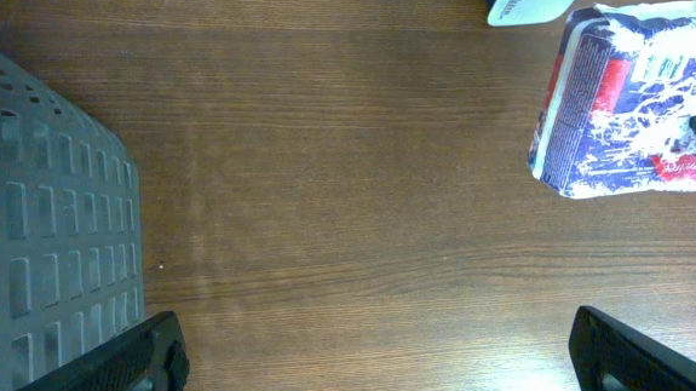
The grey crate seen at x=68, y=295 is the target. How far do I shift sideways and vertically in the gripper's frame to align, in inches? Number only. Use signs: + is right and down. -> [-7.2, 3.3]
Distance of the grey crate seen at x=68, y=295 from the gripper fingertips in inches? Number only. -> 9.0
